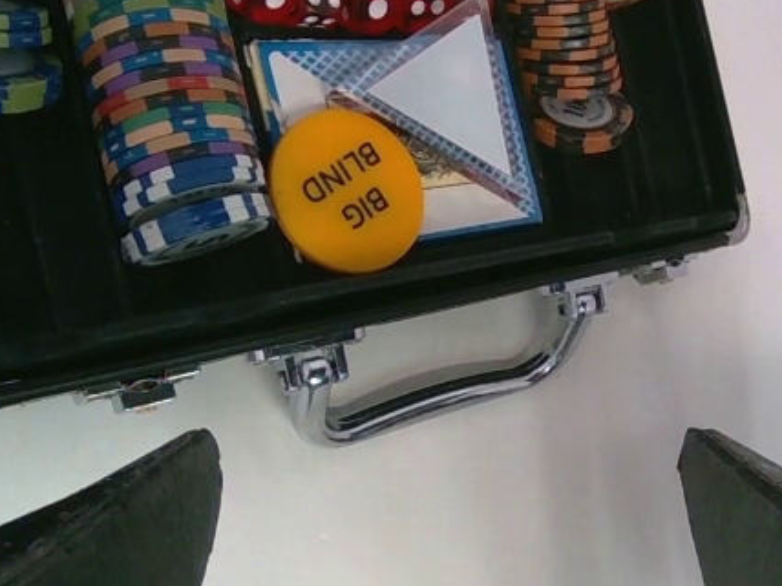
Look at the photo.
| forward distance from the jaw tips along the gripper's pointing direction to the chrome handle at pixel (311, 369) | 58 mm. |
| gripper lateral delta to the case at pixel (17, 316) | 111 mm to the left. |
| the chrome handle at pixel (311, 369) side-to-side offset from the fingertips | 40 mm to the left. |
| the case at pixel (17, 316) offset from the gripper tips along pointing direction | 54 mm. |
